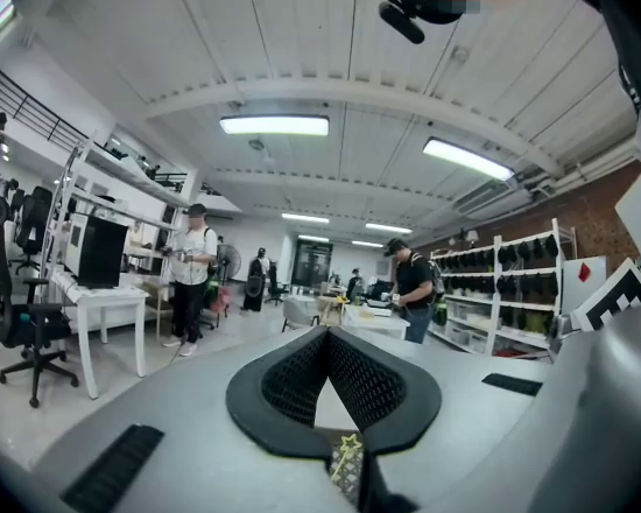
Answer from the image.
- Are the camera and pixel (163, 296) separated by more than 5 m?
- no
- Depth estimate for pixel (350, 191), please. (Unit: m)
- Maybe 3.06 m.
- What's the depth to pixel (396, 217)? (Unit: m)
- Roughly 4.25 m from the viewpoint.
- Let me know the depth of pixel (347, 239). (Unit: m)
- Somewhere near 4.79 m.
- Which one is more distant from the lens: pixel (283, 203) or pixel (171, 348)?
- I'd go with pixel (283, 203).
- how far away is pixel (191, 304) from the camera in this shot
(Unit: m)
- It's roughly 1.67 m from the lens.
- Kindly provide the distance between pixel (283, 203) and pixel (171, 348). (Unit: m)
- The distance is about 3.80 m.
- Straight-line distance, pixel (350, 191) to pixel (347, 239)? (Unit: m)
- 1.88 m or so.
